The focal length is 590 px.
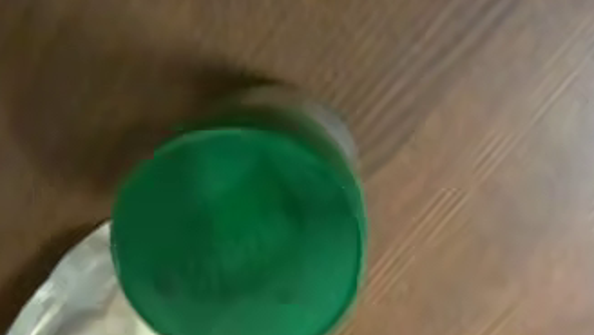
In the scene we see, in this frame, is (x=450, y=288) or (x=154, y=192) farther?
(x=450, y=288)

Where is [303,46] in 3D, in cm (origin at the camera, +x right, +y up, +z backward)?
(0.2, 4.4, -21.5)

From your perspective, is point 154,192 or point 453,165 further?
point 453,165

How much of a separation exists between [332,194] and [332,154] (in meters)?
0.014

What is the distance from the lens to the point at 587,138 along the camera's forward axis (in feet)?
0.705

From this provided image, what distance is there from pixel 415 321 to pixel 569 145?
0.299 feet

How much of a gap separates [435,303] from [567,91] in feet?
0.315

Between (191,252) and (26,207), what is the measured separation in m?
0.125

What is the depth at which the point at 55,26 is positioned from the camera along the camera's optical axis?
22.1 centimetres

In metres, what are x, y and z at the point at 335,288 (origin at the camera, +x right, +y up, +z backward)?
(0.010, -0.031, -0.151)

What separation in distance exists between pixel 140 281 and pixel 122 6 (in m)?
0.112

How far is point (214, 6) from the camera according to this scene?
214mm

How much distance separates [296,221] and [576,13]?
13.2cm

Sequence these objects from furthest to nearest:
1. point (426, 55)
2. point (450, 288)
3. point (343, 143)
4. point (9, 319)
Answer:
point (9, 319)
point (450, 288)
point (426, 55)
point (343, 143)

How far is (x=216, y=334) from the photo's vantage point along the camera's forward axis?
156 millimetres

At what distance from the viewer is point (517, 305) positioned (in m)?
0.235

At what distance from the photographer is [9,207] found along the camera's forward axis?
0.243m

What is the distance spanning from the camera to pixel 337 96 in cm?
22.0

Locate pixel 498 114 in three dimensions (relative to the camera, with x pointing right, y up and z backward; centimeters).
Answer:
(7.4, 1.9, -21.6)

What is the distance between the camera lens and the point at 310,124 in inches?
6.78

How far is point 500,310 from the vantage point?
0.775 feet

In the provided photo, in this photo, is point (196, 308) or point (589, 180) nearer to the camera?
point (196, 308)

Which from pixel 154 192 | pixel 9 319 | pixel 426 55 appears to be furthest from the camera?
pixel 9 319
